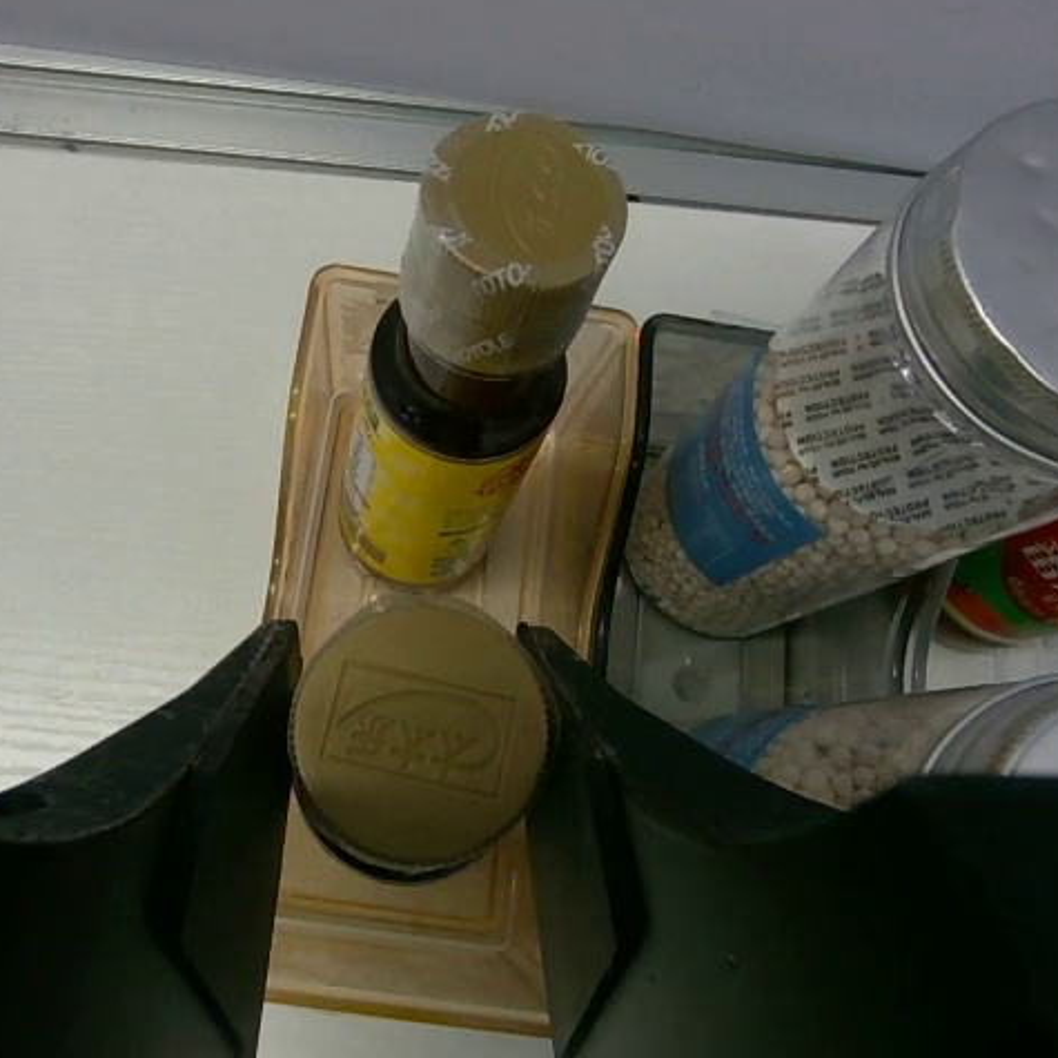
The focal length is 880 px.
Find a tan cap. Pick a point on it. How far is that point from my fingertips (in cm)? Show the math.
Where the fingertips would meet: at (404, 643), depth ≈ 14.9 cm
Tan cap: at (419, 740), depth ≈ 9.5 cm
Ahead = object depth − fingertip depth = 9.5 − 14.9 = -5.4 cm
Right of the fingertips ≈ 0.2 cm
Down from the fingertips ≈ 0.3 cm
Distance = √(ahead² + right² + down²) = √((-5.4)² + 0.2² + 0.3²) = 5.4 cm
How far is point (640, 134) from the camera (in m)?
0.326
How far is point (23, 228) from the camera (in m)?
0.277
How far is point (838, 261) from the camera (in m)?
0.299
